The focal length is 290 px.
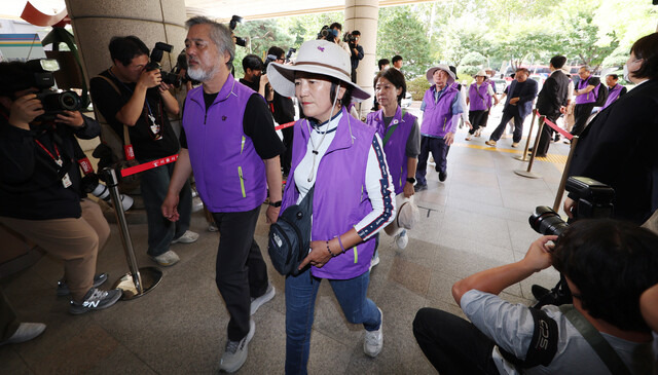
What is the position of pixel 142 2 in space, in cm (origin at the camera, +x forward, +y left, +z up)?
(352, 226, 225)

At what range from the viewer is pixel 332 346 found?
2207 mm

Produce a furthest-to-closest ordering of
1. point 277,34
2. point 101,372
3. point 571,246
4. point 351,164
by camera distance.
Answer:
1. point 277,34
2. point 101,372
3. point 351,164
4. point 571,246

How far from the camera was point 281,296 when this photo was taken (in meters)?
2.73

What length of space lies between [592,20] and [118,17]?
906 inches

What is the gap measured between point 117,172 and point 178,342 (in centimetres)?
152

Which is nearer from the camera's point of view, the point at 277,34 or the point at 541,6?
the point at 541,6

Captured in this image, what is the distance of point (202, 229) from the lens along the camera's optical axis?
397 centimetres

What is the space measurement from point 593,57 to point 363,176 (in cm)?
2497

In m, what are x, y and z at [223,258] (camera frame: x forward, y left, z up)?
(1.90, 0.69, -0.46)

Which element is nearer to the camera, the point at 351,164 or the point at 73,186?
the point at 351,164

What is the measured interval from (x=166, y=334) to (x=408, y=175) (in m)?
2.55

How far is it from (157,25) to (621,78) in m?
26.7

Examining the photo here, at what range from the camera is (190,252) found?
344 centimetres

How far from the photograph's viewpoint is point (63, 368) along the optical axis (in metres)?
2.03

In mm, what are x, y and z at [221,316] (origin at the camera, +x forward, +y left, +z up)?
(2494, 924, -1115)

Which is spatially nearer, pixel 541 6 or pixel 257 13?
pixel 257 13

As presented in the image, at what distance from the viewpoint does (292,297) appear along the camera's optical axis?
62.1 inches

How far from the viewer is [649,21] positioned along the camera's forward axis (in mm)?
13172

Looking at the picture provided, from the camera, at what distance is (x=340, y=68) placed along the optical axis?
4.72 feet

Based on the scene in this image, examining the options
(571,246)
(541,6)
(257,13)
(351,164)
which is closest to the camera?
(571,246)

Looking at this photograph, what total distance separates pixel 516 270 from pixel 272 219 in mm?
1373

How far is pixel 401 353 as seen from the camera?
2150 mm
